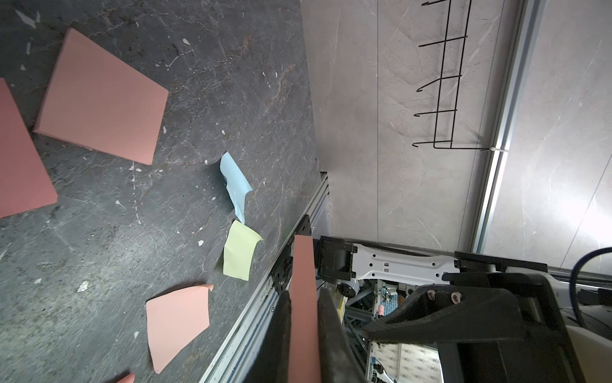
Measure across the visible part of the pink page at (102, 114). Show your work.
Real size ≈ 7.6 cm
Endpoints: (92, 148), (119, 59)
Size in the image = √((119 - 92)² + (148 - 59)²) = 93 px
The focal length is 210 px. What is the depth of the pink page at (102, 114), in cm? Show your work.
Distance = focal length · real size / size in the image = 210 · 7.6 / 93 = 17.2 cm
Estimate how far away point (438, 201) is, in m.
0.67
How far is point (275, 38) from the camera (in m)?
0.42
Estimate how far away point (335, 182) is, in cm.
77.5
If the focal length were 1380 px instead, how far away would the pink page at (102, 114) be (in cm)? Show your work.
Distance = focal length · real size / size in the image = 1380 · 7.6 / 93 = 112.8 cm
